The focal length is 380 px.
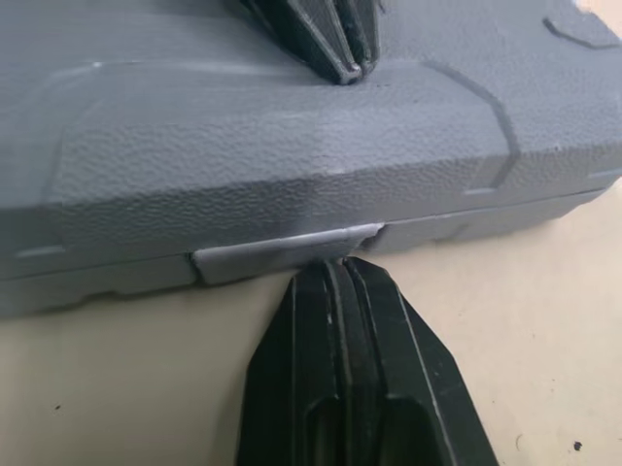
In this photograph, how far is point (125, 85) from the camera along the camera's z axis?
0.065 m

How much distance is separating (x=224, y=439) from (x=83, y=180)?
0.059m

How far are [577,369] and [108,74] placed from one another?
0.437ft

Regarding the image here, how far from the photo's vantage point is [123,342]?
0.086 meters

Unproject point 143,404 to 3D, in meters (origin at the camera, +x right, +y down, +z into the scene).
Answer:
(-0.035, 0.037, 0.080)

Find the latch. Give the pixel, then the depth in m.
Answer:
[283,254], 0.078 m

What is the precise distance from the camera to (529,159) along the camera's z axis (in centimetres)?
7.6

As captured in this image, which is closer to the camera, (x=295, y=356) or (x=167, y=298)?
(x=295, y=356)

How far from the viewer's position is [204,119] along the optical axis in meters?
0.062

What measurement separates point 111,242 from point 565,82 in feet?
0.328

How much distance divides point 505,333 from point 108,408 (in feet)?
0.331

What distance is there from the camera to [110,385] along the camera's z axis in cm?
8.1

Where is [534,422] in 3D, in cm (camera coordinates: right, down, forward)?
(5.6, 4.9, 9.6)

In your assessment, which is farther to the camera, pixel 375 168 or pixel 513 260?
pixel 513 260

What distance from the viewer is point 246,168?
6.0 centimetres

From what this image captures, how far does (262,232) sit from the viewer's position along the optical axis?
0.072 m

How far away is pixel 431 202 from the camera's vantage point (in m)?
0.080

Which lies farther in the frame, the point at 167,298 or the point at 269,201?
the point at 167,298
